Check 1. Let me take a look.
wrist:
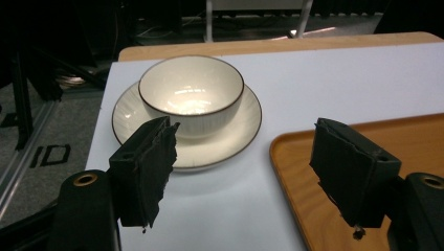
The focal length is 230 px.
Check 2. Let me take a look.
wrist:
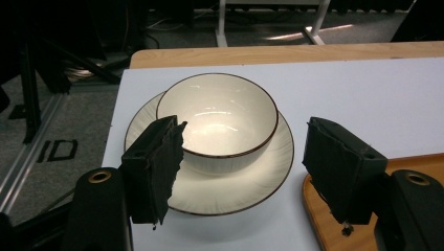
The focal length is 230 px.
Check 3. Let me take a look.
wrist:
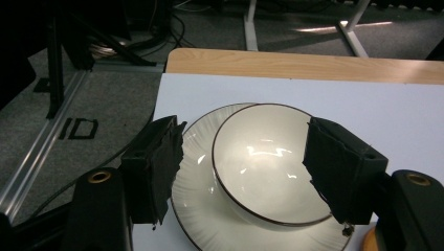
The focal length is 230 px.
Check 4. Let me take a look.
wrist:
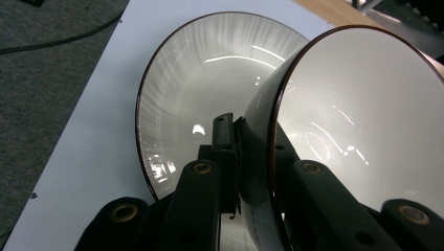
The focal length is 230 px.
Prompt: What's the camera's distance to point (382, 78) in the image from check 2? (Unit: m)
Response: That's 0.392 metres.

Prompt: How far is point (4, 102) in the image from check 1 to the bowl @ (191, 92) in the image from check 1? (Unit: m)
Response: About 1.456 metres apart.

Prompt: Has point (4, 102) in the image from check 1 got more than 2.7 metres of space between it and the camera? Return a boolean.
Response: False

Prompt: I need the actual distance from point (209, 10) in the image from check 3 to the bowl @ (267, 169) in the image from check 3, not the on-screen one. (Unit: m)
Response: Looks like 1.724 metres.

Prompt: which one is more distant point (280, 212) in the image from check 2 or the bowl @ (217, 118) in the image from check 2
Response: I'd go with the bowl @ (217, 118) in the image from check 2.

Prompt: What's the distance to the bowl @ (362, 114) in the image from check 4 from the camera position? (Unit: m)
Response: Around 0.162 metres.

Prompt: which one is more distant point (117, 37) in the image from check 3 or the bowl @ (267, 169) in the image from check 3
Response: Point (117, 37) in the image from check 3 is farther.

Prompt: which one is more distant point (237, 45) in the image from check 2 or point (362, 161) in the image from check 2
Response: Point (237, 45) in the image from check 2 is deeper.

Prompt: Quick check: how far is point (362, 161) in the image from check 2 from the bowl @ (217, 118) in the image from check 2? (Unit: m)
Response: Roughly 0.223 metres.

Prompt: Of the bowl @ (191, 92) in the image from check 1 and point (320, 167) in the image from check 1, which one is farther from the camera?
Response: The bowl @ (191, 92) in the image from check 1 lies farther out.

